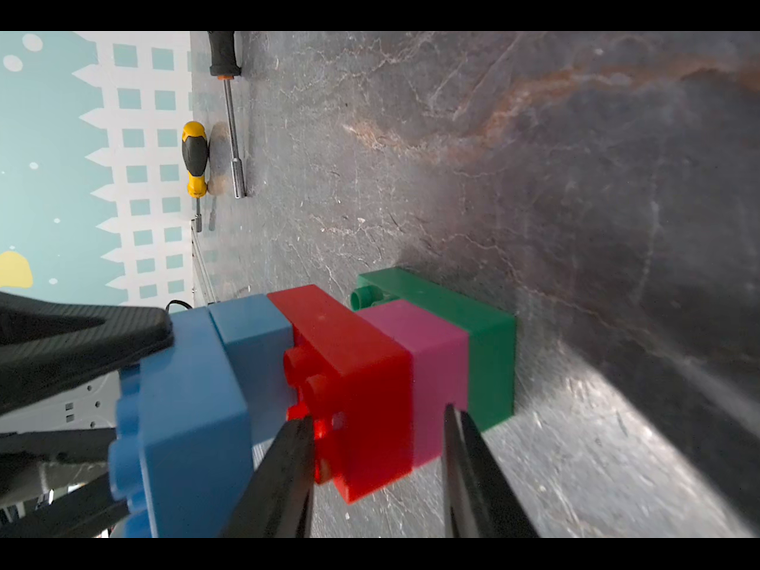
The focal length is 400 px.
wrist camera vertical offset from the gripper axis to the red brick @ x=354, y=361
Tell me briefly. 0.7 inches up relative to the gripper axis.
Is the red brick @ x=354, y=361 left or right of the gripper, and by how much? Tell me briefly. Close to 0.4 inches left.
